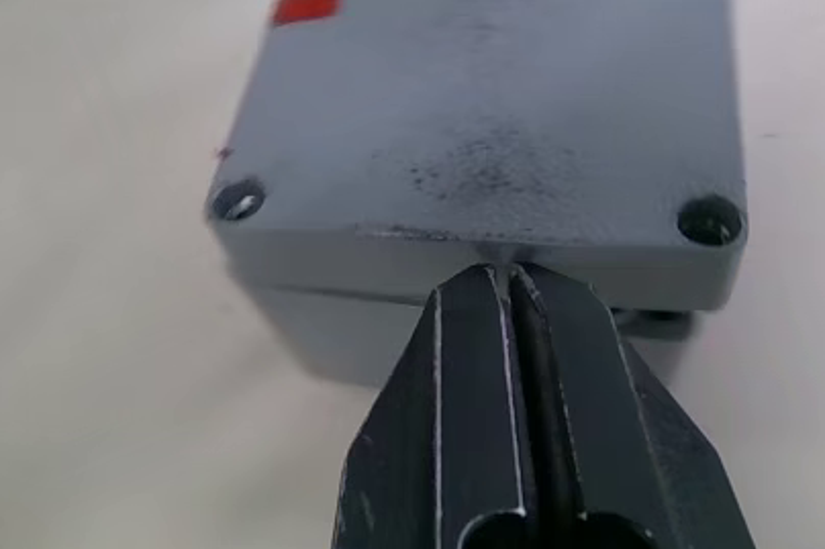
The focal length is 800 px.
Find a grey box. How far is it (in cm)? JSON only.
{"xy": [509, 92], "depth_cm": 11.3}
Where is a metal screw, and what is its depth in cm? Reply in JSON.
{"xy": [237, 203], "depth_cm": 10.8}
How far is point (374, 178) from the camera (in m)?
0.108
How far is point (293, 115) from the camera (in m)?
0.116
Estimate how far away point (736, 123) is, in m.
0.104
